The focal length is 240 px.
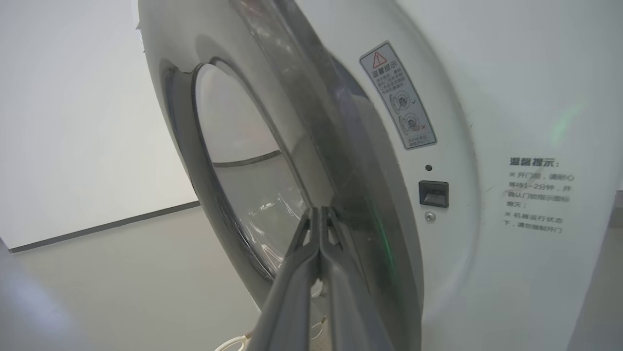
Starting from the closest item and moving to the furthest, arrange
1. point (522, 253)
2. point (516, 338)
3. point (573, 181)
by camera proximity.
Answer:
point (573, 181)
point (522, 253)
point (516, 338)

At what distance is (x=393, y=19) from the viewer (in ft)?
0.456

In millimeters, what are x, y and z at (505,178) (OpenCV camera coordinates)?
(108, 2, 130)

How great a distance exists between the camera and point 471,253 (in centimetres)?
16.4

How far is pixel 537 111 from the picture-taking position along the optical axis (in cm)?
11.0

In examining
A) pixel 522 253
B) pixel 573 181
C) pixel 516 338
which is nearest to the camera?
pixel 573 181

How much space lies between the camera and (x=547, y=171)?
0.380ft

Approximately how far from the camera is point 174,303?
0.761m

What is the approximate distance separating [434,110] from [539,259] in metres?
0.107

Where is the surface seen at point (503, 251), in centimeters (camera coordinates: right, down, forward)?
(12.0, 4.8, 14.5)

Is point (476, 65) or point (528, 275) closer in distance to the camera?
point (476, 65)

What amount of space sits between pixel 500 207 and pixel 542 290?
5.9 cm

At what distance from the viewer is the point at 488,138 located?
0.128 m

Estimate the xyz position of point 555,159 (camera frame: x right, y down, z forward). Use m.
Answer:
(0.120, -0.007, 0.112)

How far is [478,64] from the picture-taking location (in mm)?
119

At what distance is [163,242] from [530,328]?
1.361m

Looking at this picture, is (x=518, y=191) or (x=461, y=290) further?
(x=461, y=290)

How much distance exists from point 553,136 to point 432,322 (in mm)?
185

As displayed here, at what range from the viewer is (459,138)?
143 millimetres

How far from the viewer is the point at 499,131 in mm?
124

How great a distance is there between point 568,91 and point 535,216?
67 millimetres

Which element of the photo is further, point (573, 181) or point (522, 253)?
point (522, 253)
